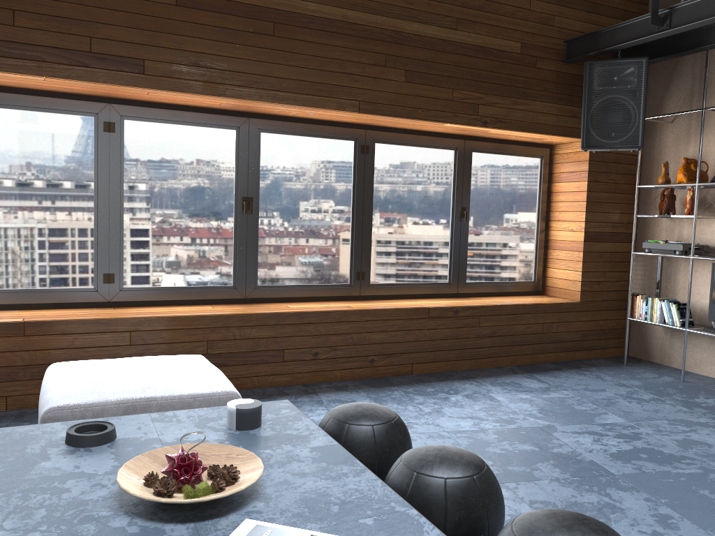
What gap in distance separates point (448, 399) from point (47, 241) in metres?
2.87

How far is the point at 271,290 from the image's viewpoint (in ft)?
15.6

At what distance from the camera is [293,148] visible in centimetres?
476

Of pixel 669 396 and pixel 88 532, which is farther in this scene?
pixel 669 396

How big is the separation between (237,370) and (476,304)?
2.03 meters

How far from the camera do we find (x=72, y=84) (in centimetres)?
375

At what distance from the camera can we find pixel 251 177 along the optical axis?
4.62 metres

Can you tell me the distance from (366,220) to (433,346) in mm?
1151

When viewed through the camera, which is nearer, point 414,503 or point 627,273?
point 414,503

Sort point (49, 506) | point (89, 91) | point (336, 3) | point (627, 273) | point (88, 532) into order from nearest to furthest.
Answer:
1. point (88, 532)
2. point (49, 506)
3. point (89, 91)
4. point (336, 3)
5. point (627, 273)

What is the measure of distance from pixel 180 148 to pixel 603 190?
3.64 m

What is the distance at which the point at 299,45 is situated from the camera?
4.22 meters

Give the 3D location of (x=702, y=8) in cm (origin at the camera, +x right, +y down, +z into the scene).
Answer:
(228, -171, 410)

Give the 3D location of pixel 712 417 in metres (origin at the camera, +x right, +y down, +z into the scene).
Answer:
(2.30, 0.97, 4.01)

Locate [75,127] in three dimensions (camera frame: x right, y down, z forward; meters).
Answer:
(-1.87, -0.92, 4.10)

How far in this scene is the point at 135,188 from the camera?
4.29 metres

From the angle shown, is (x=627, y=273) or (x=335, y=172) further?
(x=627, y=273)

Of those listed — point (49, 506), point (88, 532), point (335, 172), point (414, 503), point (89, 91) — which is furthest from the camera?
point (335, 172)

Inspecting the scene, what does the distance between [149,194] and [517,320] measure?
10.2 ft

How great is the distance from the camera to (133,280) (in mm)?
4341

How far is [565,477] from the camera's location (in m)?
2.96

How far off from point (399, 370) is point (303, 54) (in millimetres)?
2422

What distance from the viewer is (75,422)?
225 cm
